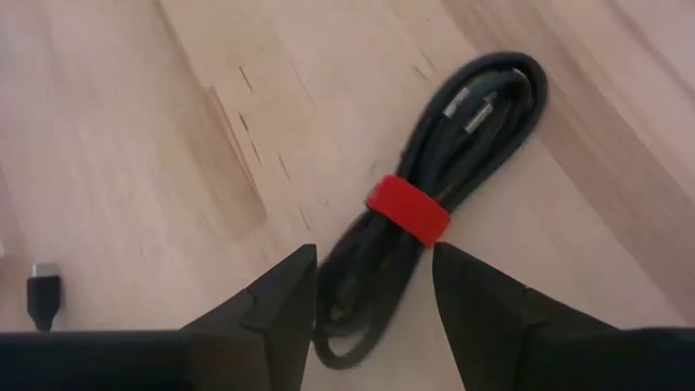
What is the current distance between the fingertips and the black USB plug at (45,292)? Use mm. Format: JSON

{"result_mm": 164}

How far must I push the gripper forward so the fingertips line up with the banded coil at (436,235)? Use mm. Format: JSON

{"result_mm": 11}

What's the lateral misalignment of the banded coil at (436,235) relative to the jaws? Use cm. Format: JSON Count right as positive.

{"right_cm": 2.0}

